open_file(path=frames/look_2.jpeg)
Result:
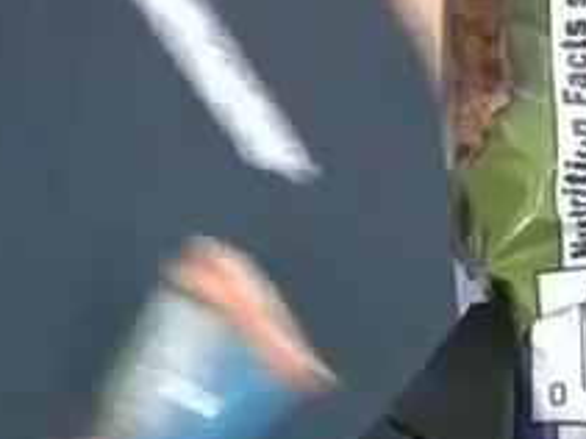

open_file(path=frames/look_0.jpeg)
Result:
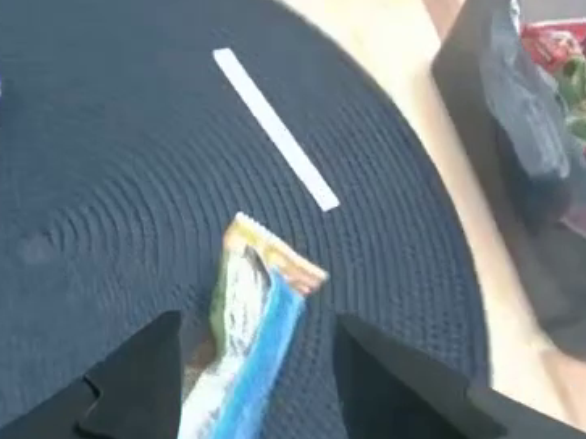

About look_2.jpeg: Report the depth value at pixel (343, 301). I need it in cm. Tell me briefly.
Pixel (343, 301) lies at roughly 25.0cm from the camera.
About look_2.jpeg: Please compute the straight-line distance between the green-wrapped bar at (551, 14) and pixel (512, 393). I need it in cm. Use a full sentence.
Pixel (512, 393) lies at a distance from the green-wrapped bar at (551, 14) of about 4.0cm.
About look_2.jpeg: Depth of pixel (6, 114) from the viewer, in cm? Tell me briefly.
The photo places pixel (6, 114) at a depth of 24.6cm.
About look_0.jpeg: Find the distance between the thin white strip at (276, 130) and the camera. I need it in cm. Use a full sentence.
Measured from the camera, the thin white strip at (276, 130) is 25.1cm away.
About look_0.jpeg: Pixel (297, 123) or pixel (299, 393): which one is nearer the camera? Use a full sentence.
Of pixel (297, 123) and pixel (299, 393), the lower depth value goes to pixel (299, 393).
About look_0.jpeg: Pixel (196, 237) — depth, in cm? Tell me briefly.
Pixel (196, 237) appears at a camera distance of 21.1cm.
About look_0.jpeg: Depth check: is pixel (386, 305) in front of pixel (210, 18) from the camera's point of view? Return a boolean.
True
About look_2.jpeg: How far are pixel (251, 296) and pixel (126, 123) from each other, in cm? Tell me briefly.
The straight-line distance between pixel (251, 296) and pixel (126, 123) is 6.0cm.
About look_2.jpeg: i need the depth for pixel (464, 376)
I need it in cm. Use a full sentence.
Seen from the camera, pixel (464, 376) lies at a depth of 8.3cm.
